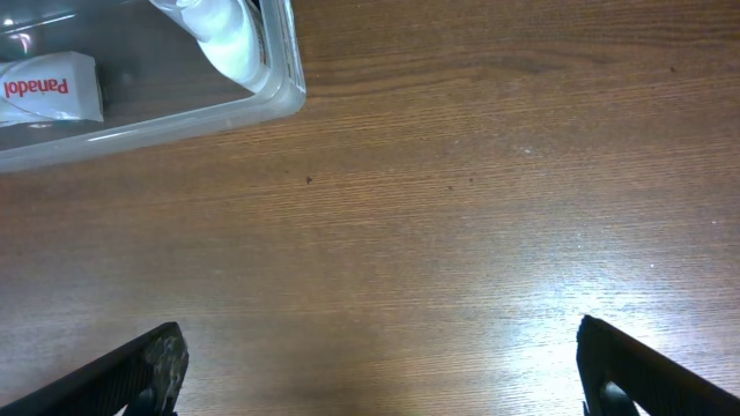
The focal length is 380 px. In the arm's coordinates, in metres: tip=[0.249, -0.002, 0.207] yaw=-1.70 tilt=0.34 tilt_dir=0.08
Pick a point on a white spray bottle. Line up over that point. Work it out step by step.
White spray bottle: at (220, 21)
Spot straight below the gripper: (387, 224)
Error right in the picture ~ -0.083 m
Error up in the picture ~ 0.120 m
Picture right, in the arm's axes = (cos(yaw), sin(yaw)) = (cos(-1.70), sin(-1.70)) = (-0.129, -0.992)
Picture up, in the arm's axes = (-sin(yaw), cos(yaw)) = (0.992, -0.129)
Move = error right * picture right + error up * picture up = -0.083 * (-0.129, -0.992) + 0.120 * (0.992, -0.129) = (0.130, 0.067) m
Goal = tip + move = (0.249, -0.002) + (0.130, 0.067) = (0.379, 0.065) m
Length of the move = sqrt(0.130**2 + 0.067**2) = 0.146 m
Lined up already (within 0.02 m)? 0.146 >= 0.02, so no
